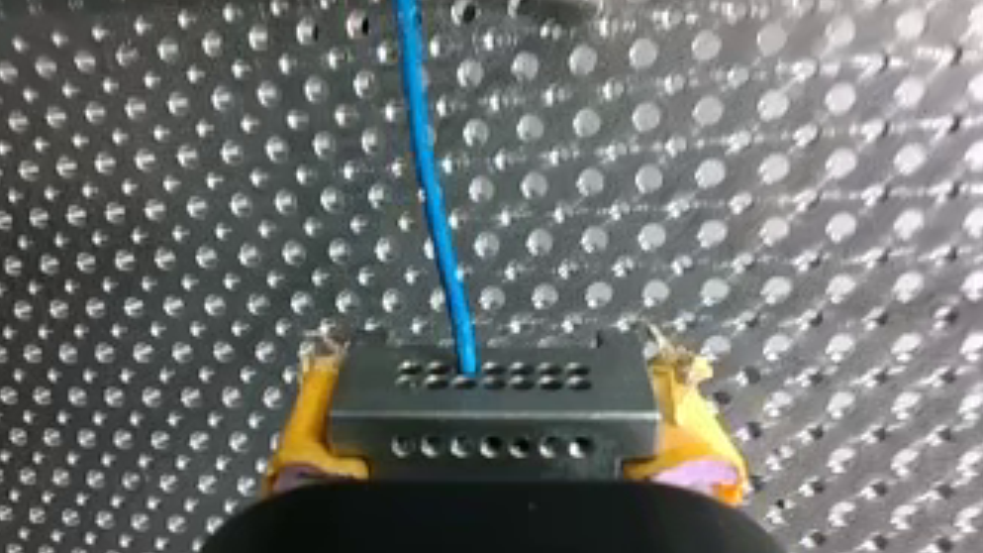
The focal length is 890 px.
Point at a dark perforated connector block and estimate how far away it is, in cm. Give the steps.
Location: (541, 420)
Edge pixels: (331, 405), (654, 405)
Size in pixels = 654 - 331 = 323 px
Real size ~ 4.1 cm
Distance = focal length * real size / size in pixels = 890 * 4.1 / 323 = 11.3 cm
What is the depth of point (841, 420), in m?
0.302
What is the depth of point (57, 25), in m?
0.359
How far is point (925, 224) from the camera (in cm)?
28.0
